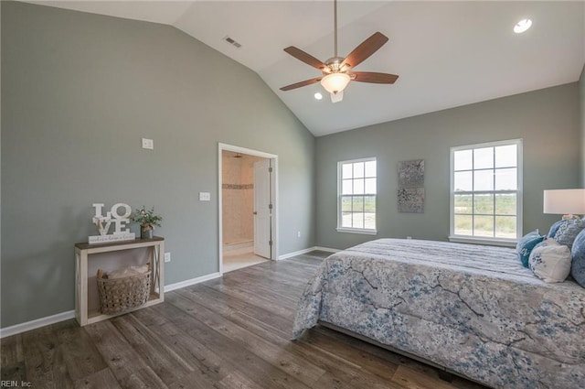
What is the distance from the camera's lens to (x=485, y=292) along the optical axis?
5.05 feet

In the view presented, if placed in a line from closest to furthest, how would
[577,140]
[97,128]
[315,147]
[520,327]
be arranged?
[520,327]
[97,128]
[577,140]
[315,147]

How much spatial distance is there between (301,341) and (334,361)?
347 mm

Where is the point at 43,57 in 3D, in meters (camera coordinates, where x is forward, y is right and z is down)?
(2.41, -2.45, -1.35)

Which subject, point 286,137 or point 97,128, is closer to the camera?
point 97,128

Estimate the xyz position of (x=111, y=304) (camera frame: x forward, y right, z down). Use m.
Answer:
(2.48, -1.84, 1.11)

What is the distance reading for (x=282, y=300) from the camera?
2.95 m

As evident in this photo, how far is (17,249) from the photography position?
2.27 metres

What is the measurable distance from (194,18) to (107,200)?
254 centimetres

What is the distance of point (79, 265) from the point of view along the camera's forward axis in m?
2.45

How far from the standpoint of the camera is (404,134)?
182 inches

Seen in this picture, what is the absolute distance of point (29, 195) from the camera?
2334mm

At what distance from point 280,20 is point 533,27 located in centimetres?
295

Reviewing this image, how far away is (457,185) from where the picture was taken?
13.6ft

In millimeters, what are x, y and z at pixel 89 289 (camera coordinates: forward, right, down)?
(2658, -2210, 1033)

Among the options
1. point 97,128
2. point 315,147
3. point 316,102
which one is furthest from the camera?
point 315,147

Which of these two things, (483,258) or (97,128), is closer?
(483,258)

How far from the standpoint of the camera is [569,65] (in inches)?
121

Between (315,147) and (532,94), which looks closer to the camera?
(532,94)

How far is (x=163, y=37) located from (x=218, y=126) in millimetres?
1310

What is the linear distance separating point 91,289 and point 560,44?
605 centimetres

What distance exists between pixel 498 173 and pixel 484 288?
317 centimetres

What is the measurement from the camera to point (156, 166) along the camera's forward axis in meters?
3.21
